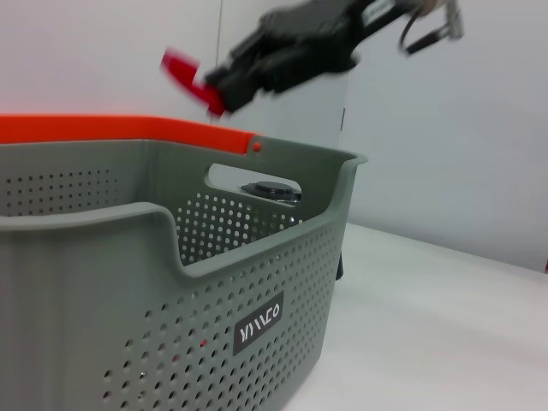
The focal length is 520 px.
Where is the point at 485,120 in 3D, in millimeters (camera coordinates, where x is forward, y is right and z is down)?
(886, 366, -150)

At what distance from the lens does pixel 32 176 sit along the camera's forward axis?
0.449 m

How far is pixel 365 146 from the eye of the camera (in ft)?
3.242

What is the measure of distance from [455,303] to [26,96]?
1.736 feet

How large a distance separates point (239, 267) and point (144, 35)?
34.3 centimetres

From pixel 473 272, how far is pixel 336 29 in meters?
0.491

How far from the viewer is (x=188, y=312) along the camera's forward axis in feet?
0.841

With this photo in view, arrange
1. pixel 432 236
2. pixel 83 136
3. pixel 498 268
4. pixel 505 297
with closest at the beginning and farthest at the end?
pixel 83 136, pixel 505 297, pixel 498 268, pixel 432 236

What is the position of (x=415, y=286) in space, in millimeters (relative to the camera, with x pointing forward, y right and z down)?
(696, 196, 103)

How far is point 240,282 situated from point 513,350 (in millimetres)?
390

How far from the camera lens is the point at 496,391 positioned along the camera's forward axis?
466 mm

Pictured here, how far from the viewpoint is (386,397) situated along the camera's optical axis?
0.433 m

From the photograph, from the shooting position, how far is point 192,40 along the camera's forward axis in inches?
23.47

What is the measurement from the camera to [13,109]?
16.96 inches

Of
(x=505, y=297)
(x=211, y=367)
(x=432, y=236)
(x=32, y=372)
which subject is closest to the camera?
(x=32, y=372)

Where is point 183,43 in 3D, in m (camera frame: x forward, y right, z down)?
(0.584, -0.094, -0.185)

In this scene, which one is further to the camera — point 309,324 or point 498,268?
point 498,268

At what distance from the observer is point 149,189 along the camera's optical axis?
1.830 feet

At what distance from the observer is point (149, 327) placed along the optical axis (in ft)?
0.771

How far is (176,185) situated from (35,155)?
149mm

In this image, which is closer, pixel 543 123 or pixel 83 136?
pixel 83 136

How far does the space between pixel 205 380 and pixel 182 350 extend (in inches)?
1.30
